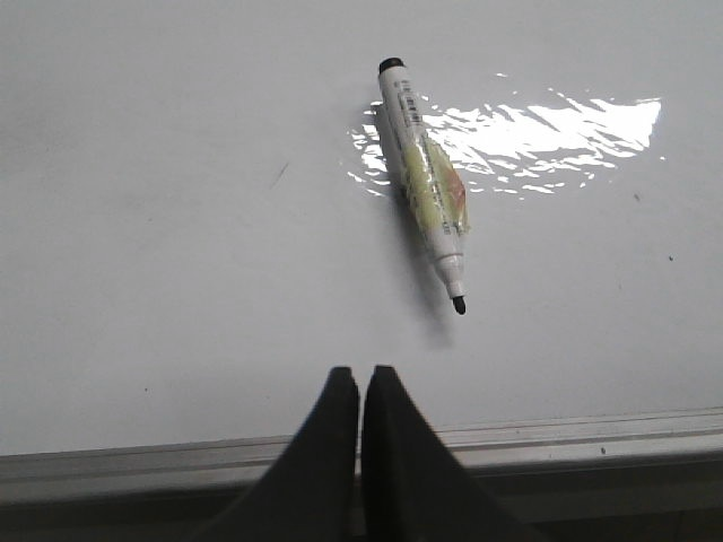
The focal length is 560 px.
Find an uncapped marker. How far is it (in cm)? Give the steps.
Location: (423, 184)
Edge pixels: (404, 196), (457, 172)
Apparent size = √((457 − 404)² + (196 − 172)²) = 58 px
True size ≈ 2.8 cm
Distance from the camera = focal length × true size / apparent size = 560 × 2.8 / 58 = 27.0 cm
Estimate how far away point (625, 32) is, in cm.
31.9
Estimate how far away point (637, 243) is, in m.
0.279
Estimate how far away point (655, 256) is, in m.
0.276
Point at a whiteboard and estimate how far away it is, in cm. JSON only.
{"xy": [171, 226], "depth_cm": 27.1}
